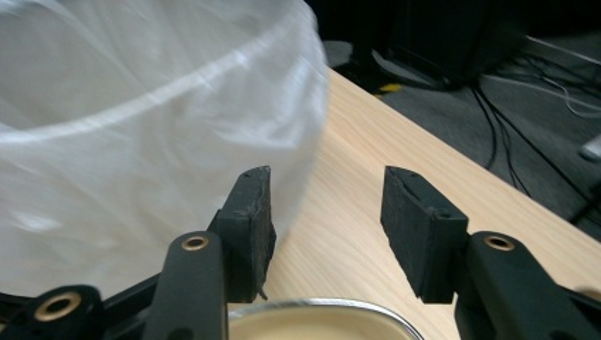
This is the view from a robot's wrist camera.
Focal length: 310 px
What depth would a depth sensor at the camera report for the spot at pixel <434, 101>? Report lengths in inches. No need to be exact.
about 63 inches

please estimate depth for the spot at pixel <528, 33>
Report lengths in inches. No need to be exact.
about 70 inches

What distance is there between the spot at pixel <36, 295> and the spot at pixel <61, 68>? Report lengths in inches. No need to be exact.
about 7 inches

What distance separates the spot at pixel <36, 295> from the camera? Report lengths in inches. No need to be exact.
about 7 inches

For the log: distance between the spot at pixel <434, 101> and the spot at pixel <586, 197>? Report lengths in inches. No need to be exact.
about 30 inches

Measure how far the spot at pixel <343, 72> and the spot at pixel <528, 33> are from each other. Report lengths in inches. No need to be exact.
about 44 inches

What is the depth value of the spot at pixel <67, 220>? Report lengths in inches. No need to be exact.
about 6 inches

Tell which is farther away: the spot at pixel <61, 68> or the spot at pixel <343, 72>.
the spot at pixel <343, 72>

